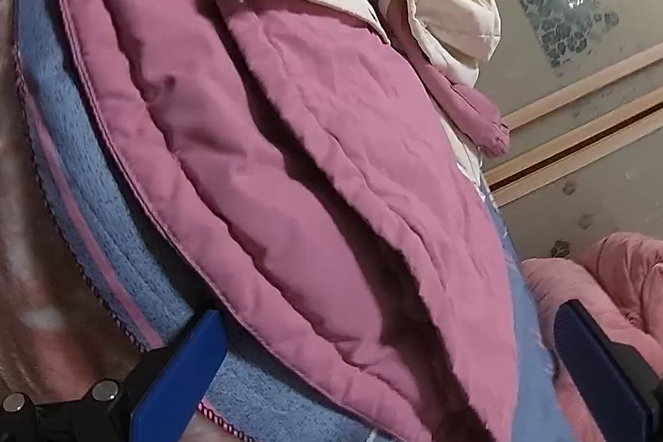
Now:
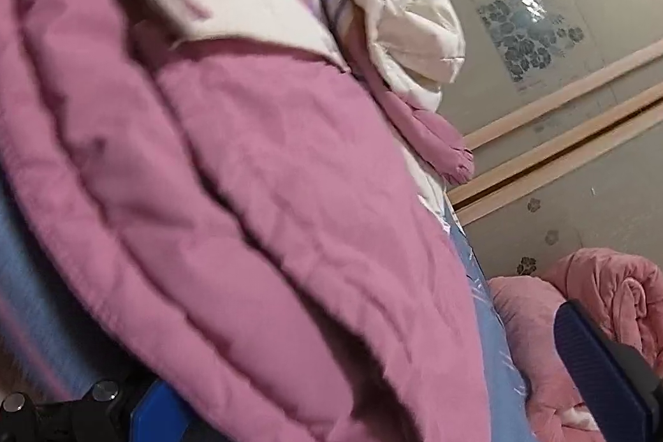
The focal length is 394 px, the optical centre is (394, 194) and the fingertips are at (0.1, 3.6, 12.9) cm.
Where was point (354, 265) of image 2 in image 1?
[396, 196]
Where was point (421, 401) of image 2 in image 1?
[453, 329]
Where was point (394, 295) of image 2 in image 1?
[432, 228]
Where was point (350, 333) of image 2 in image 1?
[390, 248]
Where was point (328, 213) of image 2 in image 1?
[374, 150]
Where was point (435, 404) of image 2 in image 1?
[465, 339]
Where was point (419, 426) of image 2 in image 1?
[449, 352]
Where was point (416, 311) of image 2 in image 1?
[451, 249]
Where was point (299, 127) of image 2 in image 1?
[348, 78]
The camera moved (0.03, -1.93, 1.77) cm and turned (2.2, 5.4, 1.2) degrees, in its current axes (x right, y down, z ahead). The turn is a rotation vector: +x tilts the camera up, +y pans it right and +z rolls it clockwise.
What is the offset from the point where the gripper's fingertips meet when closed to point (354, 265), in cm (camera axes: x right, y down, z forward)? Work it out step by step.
Match in image 1: (396, 196)
Lens distortion: small
Without the rotation = (396, 196) rotated by (-2.2, -5.4, -1.2) degrees = (359, 212)
Parallax in y = 212 - 265 = -53 px
Pixels from centre = 212 - 194 = 18 px
Depth = (focal length * move down - pixels from centre * move ahead) / parallax = (394 * (-1.93) - 18 * 1.77) / (-53) = (-760.42 - 31.86) / (-53) = -792.28 / (-53) = 14.9 cm
Right of the camera = (x - centre x) * depth / focal length = (354 - 394) * 14.9 / 394 = -1.5 cm
Down from the camera = (y - centre y) * depth / focal length = (265 - 194) * 14.9 / 394 = 2.7 cm
Offset = (right, down, depth) - fingertips = (-1.5, 2.7, 14.9) - (0.1, 3.6, 12.9) = (-1.6, -0.9, 2.0) cm
Between the fingers? no
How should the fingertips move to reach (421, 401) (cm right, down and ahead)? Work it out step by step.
Match in image 1: (453, 329)
Lens distortion: too large to triangulate
Depth by eye ~ 14.7 cm
Right of the camera ~ 1.1 cm
Down from the camera ~ 8.6 cm
Offset = (right, down, depth) - fingertips = (1.1, 8.6, 14.7) - (0.1, 3.6, 12.9) = (1.0, 5.0, 1.8) cm
Between the fingers? no
